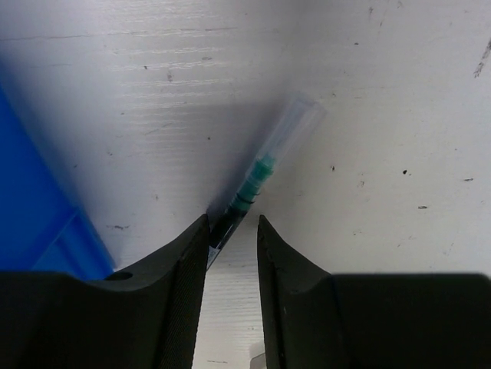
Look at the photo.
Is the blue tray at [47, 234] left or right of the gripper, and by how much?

Left by 8cm.

